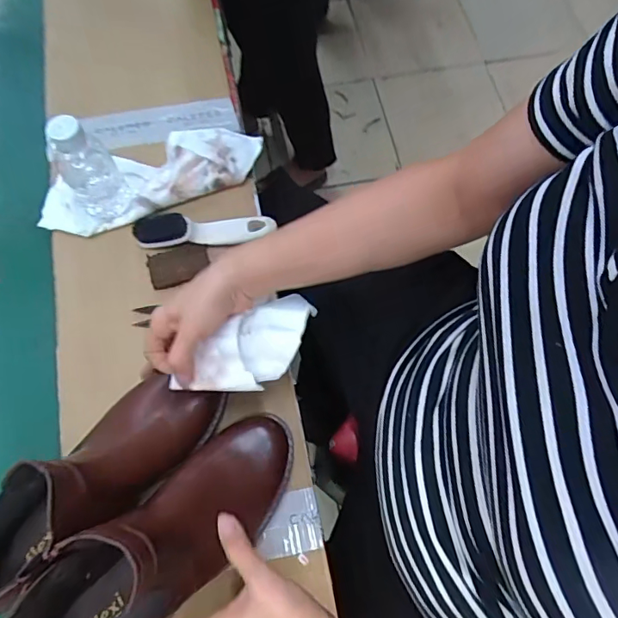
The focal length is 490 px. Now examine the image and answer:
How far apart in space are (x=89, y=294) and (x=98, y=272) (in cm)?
2.8

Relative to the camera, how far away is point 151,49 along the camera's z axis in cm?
95.1

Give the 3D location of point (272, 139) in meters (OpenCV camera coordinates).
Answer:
(-0.112, -0.520, 1.519)

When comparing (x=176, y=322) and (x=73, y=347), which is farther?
(x=73, y=347)

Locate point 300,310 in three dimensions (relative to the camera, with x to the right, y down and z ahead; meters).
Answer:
(-0.008, 0.001, 0.471)

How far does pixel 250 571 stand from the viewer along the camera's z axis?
0.366m

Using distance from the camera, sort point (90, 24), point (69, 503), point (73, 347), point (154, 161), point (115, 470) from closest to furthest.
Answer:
point (69, 503), point (115, 470), point (73, 347), point (154, 161), point (90, 24)

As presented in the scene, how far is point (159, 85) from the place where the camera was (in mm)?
1078

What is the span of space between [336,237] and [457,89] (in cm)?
141.6

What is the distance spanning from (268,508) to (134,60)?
91.5cm

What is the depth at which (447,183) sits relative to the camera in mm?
410

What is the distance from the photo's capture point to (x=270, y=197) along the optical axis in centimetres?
143.0

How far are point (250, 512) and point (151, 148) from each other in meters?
0.454

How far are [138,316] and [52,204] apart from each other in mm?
191

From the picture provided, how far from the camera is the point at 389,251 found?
1.473ft

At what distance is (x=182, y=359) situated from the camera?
432mm

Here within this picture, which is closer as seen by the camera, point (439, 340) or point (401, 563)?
point (401, 563)

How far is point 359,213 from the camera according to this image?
1.437 ft

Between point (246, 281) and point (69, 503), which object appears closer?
point (69, 503)

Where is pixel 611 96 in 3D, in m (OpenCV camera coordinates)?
(0.167, -0.117, 0.272)

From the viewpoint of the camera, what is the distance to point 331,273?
0.458m

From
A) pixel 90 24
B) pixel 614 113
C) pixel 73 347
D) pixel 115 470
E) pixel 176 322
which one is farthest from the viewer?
pixel 90 24

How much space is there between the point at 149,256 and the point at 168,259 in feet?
0.077
